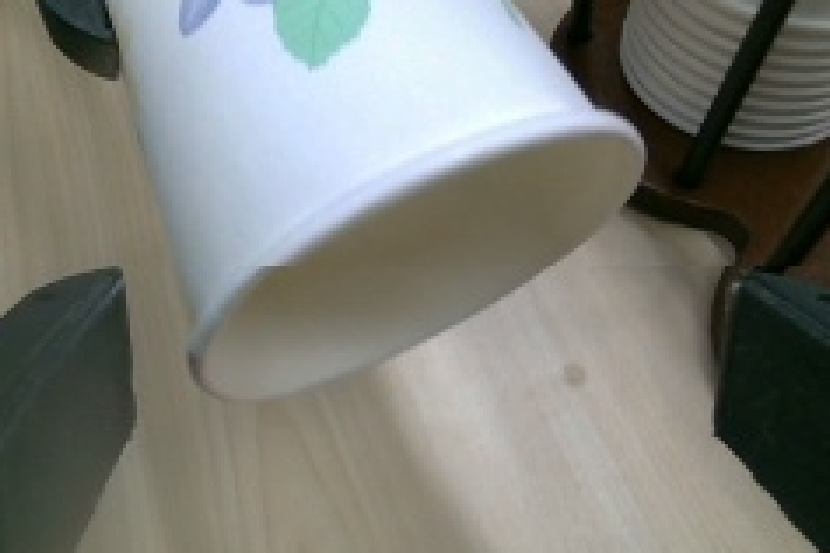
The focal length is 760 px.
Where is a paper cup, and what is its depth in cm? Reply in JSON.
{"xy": [390, 162], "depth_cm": 7.6}
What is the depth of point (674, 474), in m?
0.18
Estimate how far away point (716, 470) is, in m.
0.18
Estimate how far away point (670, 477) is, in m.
0.18
